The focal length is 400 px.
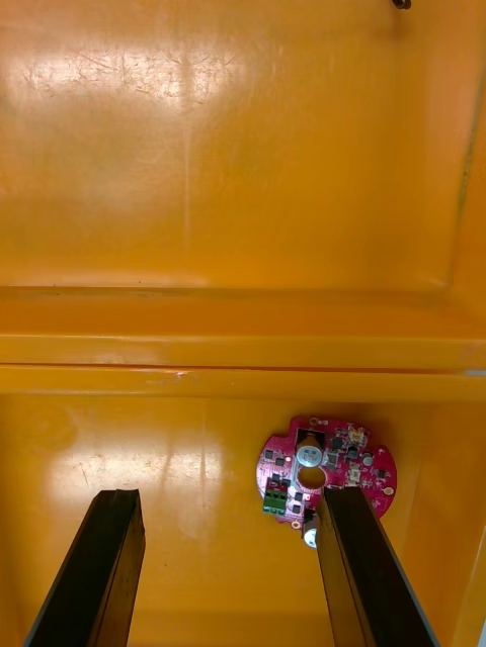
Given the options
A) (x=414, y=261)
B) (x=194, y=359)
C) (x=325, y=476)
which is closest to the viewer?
(x=194, y=359)

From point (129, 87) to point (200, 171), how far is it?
0.055 m

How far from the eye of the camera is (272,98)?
20.4 centimetres

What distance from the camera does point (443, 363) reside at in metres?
0.178

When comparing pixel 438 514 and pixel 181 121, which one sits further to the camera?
pixel 438 514

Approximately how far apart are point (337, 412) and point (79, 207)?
0.656ft

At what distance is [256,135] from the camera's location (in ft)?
0.689

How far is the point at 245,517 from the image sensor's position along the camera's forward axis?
11.21 inches

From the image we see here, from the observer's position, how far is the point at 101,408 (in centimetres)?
26.0

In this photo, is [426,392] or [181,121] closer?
[426,392]

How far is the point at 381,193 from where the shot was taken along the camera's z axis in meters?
0.217

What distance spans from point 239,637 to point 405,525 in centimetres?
16.7

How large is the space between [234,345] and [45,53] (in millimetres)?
177

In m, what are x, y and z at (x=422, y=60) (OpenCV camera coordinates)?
(0.095, -0.128, 0.197)

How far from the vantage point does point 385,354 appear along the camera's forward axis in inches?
6.98

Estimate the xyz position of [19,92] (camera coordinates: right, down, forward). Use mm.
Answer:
(-112, -116, 205)

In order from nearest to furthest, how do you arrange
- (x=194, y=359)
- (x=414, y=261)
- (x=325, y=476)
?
(x=194, y=359) < (x=414, y=261) < (x=325, y=476)

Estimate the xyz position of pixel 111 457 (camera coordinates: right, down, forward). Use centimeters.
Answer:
(-8.3, 9.9, 27.2)

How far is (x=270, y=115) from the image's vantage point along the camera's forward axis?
20.7 centimetres

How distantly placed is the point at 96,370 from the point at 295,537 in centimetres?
20.5

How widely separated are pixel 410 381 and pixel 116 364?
0.439ft

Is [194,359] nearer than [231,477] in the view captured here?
Yes

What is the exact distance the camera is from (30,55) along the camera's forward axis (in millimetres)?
200
